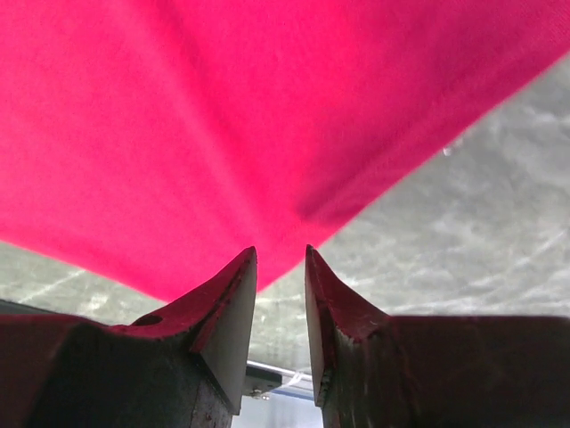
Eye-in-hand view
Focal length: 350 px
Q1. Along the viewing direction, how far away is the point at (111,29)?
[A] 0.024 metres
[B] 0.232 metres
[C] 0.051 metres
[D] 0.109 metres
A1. D

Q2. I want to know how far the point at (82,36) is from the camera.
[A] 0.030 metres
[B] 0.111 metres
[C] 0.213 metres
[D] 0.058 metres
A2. B

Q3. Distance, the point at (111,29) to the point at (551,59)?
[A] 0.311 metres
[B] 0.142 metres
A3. B

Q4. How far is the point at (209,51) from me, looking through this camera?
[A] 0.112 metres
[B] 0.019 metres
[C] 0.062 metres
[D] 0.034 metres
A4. A

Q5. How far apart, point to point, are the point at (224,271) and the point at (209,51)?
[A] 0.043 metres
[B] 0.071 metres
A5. B

